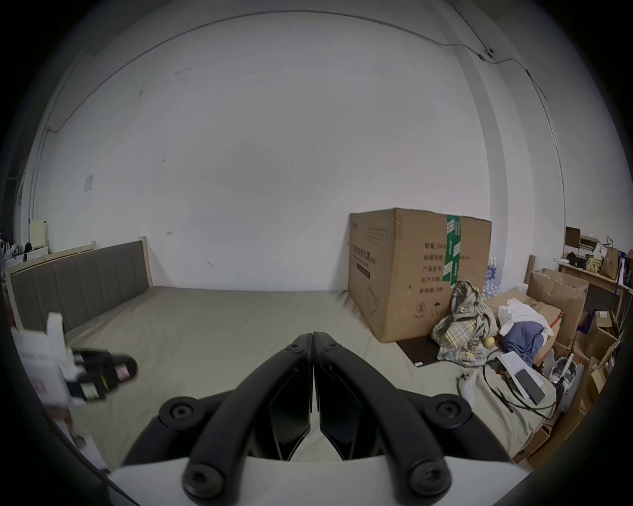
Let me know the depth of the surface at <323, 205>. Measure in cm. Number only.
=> 111.5
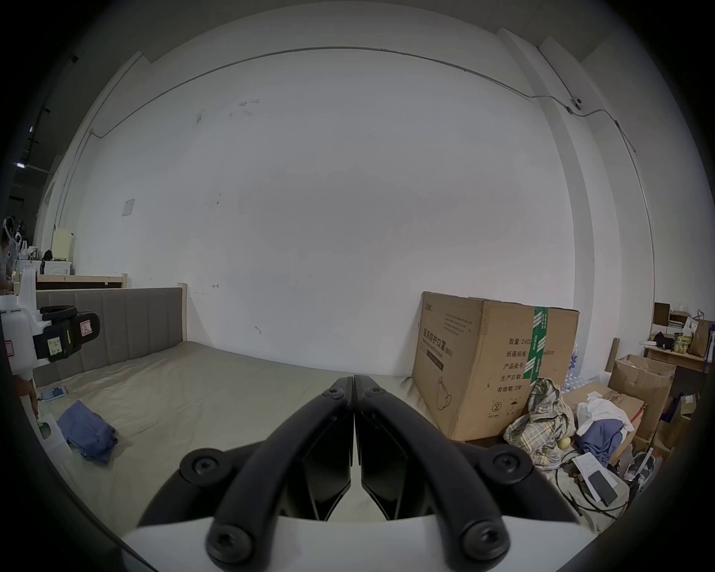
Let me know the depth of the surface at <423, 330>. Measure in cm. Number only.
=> 107.2
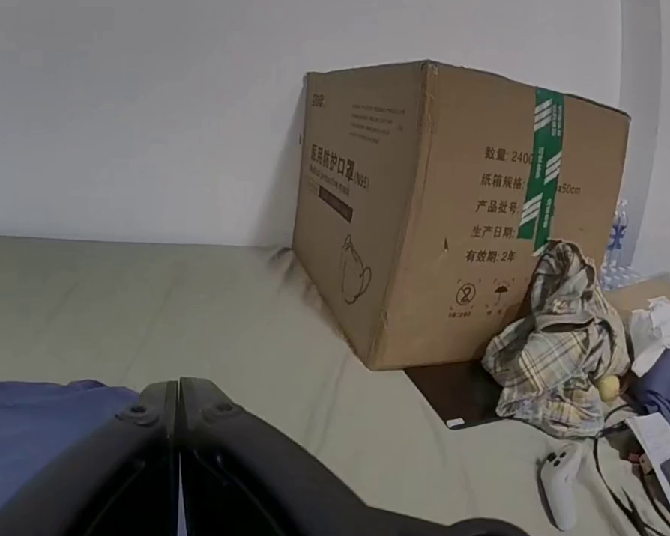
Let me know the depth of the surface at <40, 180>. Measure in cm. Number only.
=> 92.8
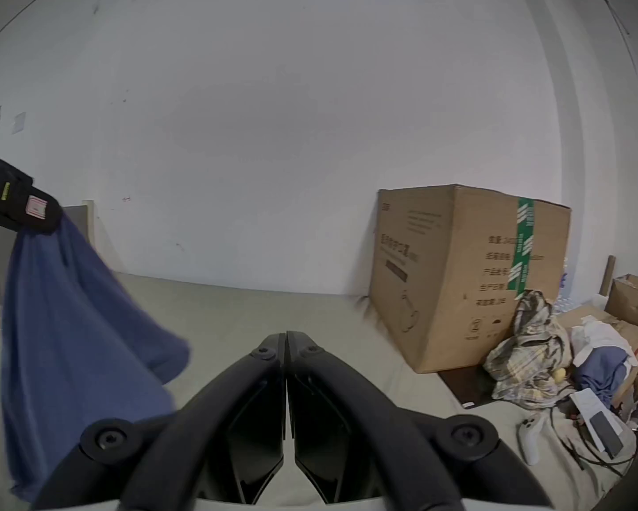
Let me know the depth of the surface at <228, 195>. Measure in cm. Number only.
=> 105.5
